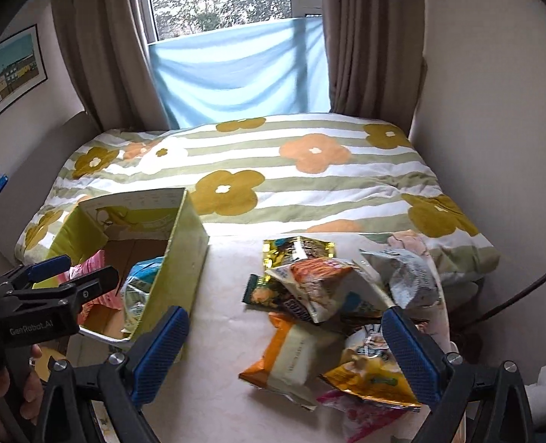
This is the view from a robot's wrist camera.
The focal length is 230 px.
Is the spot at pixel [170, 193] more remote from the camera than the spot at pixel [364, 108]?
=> no
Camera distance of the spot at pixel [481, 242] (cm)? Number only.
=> 45.5
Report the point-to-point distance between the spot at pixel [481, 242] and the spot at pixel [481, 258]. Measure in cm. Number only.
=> 5.0
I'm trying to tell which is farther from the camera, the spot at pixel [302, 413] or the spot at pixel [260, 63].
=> spot at pixel [260, 63]
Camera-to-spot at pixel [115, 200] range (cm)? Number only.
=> 38.1
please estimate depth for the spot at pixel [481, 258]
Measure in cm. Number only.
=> 43.4
